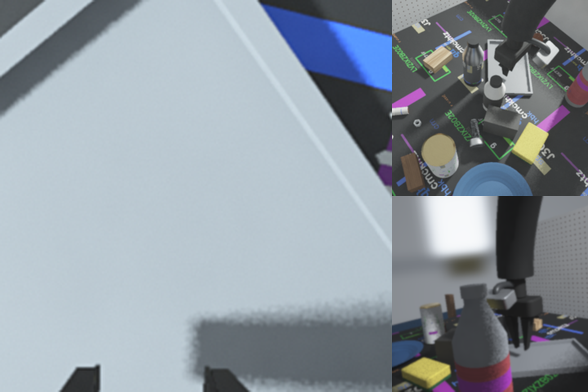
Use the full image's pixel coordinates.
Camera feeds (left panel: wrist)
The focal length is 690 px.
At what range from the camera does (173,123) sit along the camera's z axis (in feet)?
0.47

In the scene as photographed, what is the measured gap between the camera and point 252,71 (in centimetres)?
14.3

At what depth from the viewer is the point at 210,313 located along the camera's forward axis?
0.16 meters

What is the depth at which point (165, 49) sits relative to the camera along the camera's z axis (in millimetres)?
139

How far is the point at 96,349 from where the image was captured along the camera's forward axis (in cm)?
15.6
